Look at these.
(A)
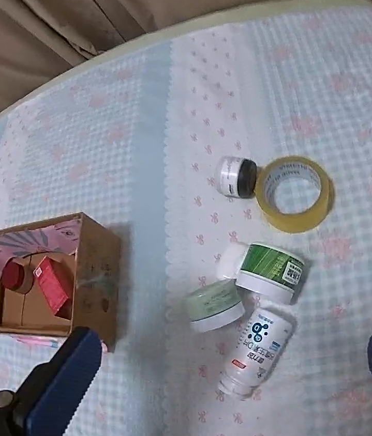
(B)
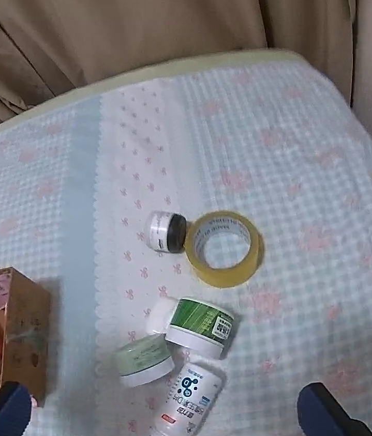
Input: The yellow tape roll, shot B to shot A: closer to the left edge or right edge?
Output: right edge
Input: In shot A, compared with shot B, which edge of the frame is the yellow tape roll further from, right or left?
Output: left
